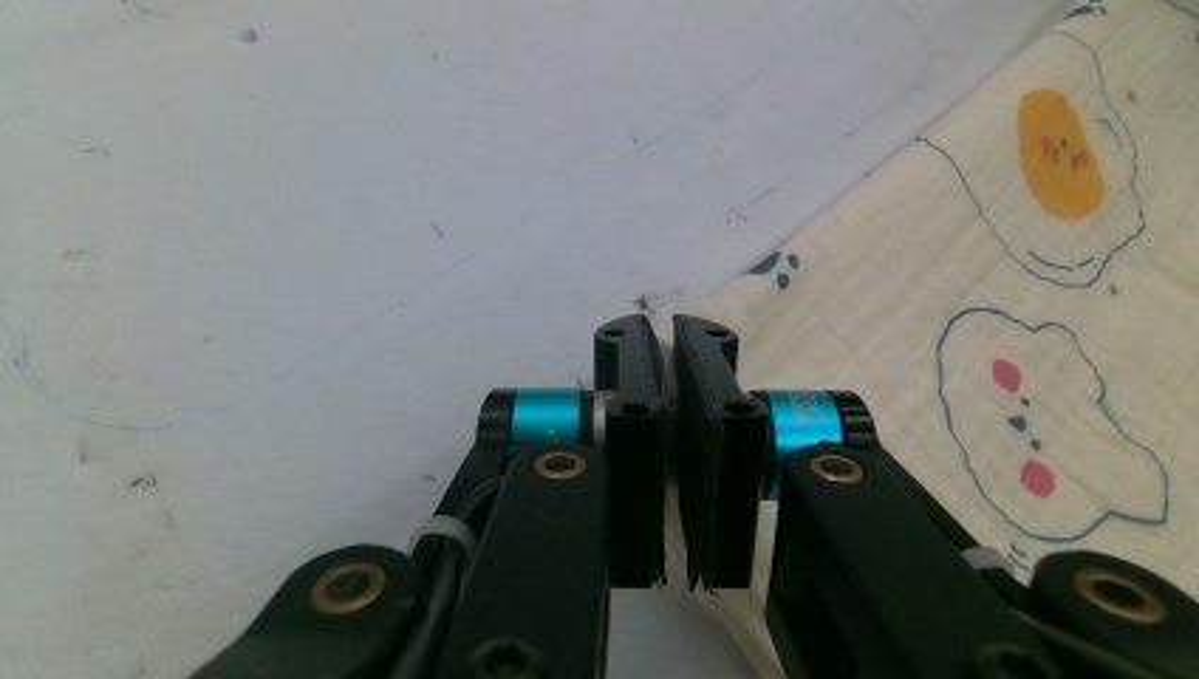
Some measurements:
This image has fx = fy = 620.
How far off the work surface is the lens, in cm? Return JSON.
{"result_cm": 12.9}
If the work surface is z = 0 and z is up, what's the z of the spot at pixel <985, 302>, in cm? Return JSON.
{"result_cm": 0.0}
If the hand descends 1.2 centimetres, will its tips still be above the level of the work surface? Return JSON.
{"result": true}
